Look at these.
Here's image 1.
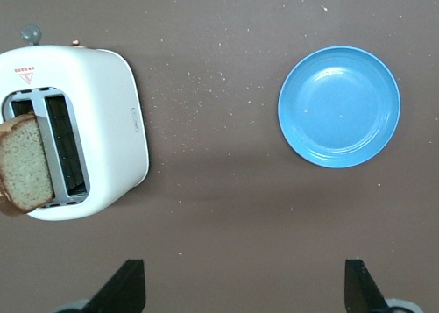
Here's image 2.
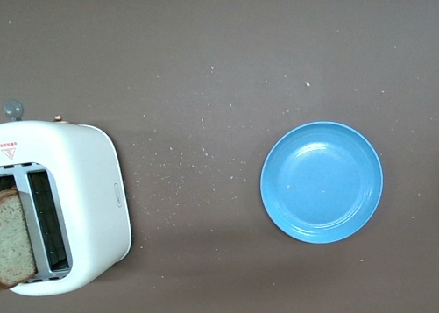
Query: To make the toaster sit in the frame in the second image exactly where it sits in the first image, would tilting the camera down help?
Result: yes
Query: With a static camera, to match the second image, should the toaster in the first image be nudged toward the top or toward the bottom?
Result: toward the bottom
